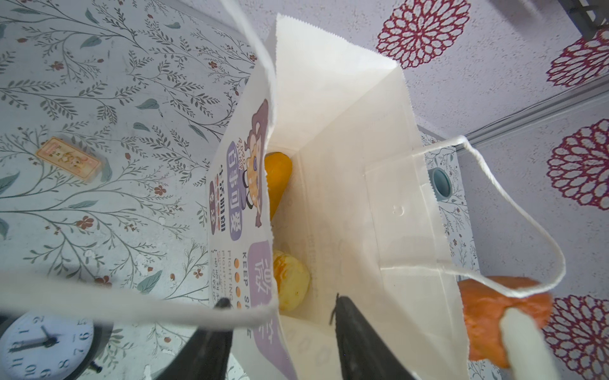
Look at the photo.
I need to line up with the small tan card near x=55, y=152. How far sideways? Report lengths in inches. Round it.
Left: 11in
Need to align with the small black clock near x=49, y=346: what's my horizontal and vertical correction? Report lengths in inches. Round it.
Left: 9in / down: 6in
How far does the arm still need to advance before the fingertips are even with the small tan card near x=55, y=152? Report lengths in inches. Round it.
8in
